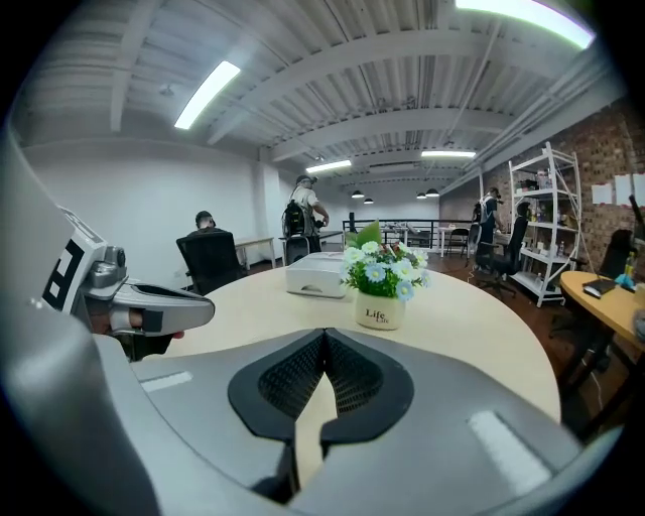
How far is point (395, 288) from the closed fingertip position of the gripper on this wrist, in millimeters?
212

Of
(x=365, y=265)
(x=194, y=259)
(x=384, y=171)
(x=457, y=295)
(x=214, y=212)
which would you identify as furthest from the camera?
(x=384, y=171)

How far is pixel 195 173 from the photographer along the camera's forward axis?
206.1 centimetres

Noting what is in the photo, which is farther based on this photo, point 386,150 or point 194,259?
point 386,150

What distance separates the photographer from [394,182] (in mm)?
4774

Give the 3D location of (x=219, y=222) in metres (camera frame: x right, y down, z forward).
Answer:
(-2.116, -0.662, 2.659)

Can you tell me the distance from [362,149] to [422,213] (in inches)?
117.02

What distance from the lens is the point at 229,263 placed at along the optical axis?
45.67 inches

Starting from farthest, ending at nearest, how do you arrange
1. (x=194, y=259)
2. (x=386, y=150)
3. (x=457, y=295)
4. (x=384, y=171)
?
(x=384, y=171)
(x=386, y=150)
(x=194, y=259)
(x=457, y=295)

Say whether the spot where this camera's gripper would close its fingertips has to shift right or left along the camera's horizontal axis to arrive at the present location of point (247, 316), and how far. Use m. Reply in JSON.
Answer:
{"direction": "left", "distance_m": 0.197}

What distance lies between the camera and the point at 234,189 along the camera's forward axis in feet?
9.498

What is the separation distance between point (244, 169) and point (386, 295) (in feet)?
13.056

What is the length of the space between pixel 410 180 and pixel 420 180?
36.8cm

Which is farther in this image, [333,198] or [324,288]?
[333,198]

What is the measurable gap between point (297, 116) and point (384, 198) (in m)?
3.830

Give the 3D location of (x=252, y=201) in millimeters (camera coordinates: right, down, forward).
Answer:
(-1756, -1315, 3376)

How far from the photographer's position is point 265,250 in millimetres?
3731

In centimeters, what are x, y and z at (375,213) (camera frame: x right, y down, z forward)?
(180.7, -151.1, 521.0)

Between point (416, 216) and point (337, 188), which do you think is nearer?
point (416, 216)

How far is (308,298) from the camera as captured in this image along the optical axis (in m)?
0.447

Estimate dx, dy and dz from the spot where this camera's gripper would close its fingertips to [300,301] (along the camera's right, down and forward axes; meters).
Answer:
(-0.064, 0.084, 0.326)

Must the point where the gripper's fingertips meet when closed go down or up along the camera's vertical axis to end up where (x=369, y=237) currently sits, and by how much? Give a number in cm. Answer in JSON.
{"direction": "up", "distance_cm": 9.4}

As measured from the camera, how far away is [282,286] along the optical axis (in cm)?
54.3

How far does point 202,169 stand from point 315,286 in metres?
3.307

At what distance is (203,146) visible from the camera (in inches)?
80.70

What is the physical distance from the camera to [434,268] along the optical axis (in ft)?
8.499

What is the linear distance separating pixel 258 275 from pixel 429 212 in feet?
19.169
